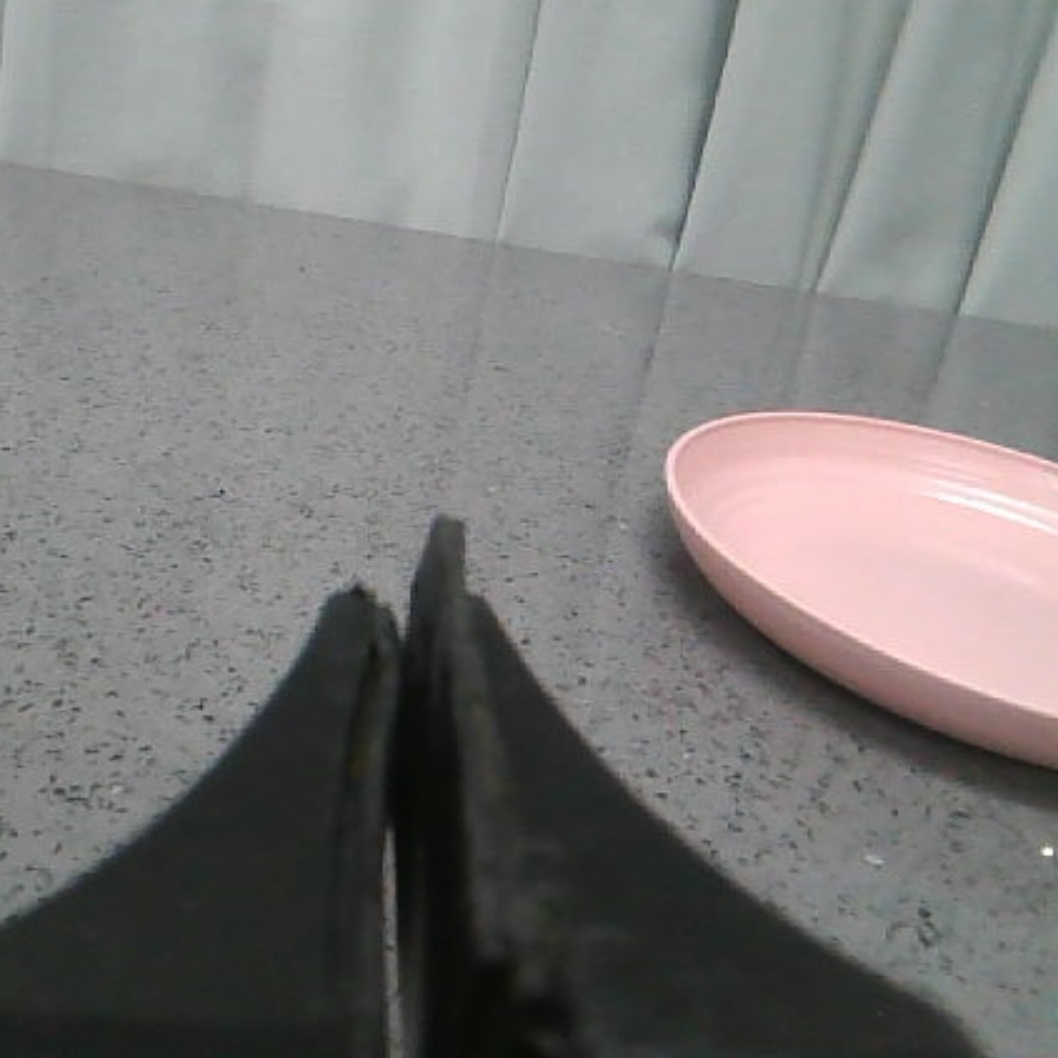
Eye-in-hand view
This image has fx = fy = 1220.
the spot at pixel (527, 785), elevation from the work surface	12 cm
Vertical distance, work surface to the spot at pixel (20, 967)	12 cm
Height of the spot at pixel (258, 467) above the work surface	0 cm
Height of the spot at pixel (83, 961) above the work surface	12 cm
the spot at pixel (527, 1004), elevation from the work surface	12 cm
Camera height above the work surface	16 cm
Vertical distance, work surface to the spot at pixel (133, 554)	0 cm
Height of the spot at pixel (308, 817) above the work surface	12 cm
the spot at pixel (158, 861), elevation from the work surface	12 cm
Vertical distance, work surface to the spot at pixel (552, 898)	12 cm
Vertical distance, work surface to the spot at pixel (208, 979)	12 cm
